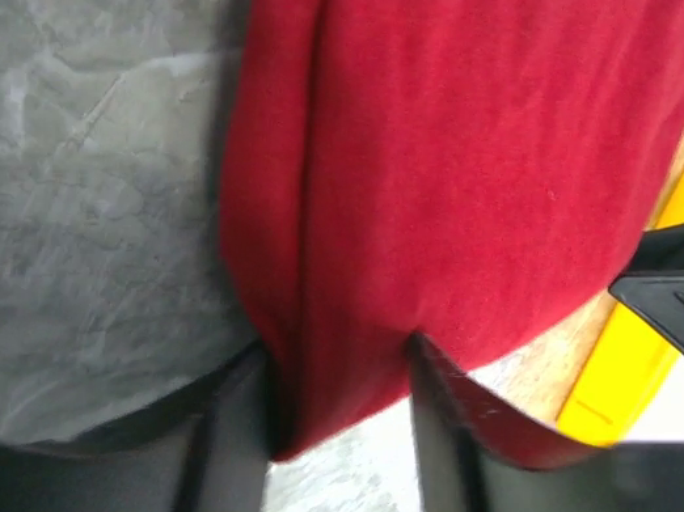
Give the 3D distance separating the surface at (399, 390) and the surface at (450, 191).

6.4 cm.

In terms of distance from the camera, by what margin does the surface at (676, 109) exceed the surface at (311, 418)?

10.7 cm.

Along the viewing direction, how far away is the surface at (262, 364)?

11.5 cm.

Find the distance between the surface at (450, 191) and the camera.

14.3 cm.

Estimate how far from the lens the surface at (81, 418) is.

11.7 cm.

